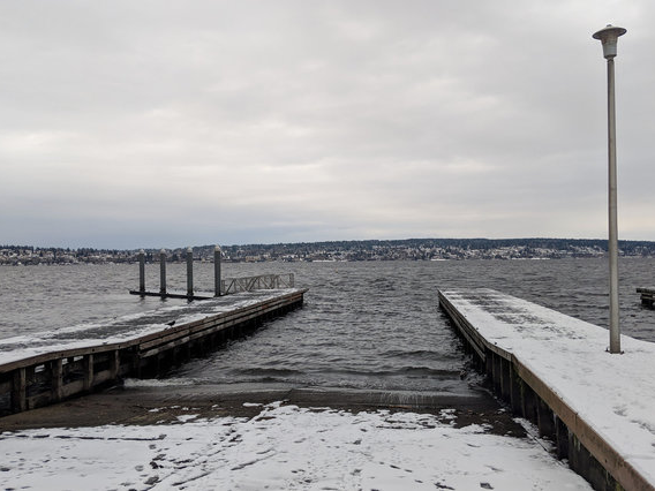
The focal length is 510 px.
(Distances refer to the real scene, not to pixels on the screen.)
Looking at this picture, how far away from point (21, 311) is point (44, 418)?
34093 mm

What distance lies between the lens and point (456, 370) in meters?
15.0

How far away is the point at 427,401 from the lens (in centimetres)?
960

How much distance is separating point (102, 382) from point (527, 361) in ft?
30.0

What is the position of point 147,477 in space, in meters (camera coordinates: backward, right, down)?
(-5.65, -1.99, 2.57)

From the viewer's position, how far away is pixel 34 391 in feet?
35.6

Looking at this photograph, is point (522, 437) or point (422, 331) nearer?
point (522, 437)

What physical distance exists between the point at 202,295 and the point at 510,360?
107ft

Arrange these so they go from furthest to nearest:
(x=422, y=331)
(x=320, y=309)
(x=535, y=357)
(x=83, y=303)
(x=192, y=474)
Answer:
(x=83, y=303)
(x=320, y=309)
(x=422, y=331)
(x=535, y=357)
(x=192, y=474)

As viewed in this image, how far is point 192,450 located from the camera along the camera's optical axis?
6.54 m

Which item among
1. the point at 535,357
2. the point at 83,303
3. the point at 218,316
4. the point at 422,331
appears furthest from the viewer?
the point at 83,303

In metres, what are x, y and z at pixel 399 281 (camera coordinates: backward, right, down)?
(-69.81, 9.96, 5.04)

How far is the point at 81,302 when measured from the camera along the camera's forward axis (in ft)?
146

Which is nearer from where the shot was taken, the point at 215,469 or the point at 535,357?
the point at 215,469

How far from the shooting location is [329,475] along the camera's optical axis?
18.7ft

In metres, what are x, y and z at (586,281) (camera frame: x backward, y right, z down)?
(-66.24, 34.17, 4.82)

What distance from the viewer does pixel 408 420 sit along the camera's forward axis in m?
8.12

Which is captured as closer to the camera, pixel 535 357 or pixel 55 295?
pixel 535 357

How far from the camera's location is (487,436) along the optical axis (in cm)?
723

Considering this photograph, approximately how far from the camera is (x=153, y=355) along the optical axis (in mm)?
14227

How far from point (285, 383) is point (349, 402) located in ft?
12.7

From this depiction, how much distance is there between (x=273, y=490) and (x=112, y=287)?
222 ft

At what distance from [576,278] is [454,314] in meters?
62.4
